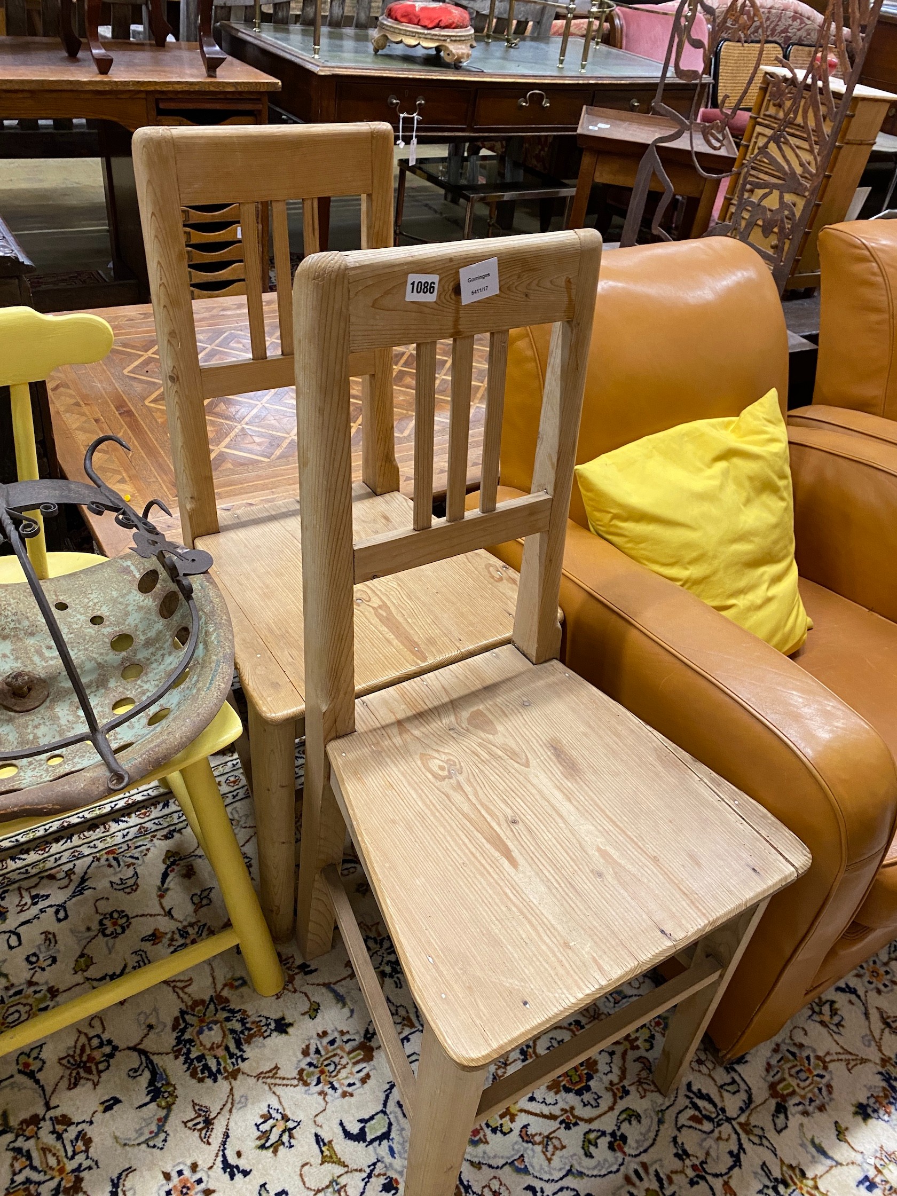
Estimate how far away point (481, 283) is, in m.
0.834
